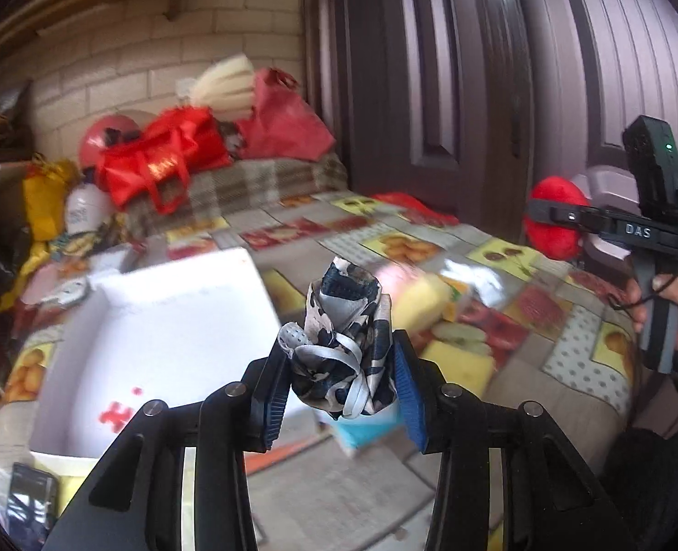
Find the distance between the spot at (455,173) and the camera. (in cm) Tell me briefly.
Looks like 81.1 centimeters.

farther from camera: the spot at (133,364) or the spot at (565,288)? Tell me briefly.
the spot at (565,288)

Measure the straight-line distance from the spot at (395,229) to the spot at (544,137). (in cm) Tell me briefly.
Close to 44.2 centimeters.

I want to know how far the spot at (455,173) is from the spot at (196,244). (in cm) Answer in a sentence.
It comes to 77.2 centimeters.

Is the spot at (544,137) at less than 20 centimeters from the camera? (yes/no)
No.

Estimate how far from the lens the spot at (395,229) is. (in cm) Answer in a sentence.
It's about 55.9 centimeters away.

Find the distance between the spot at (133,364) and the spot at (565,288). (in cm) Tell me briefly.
Somewhere around 57.8 centimeters.

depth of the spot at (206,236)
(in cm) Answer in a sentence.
I'd estimate 58.2 centimeters.

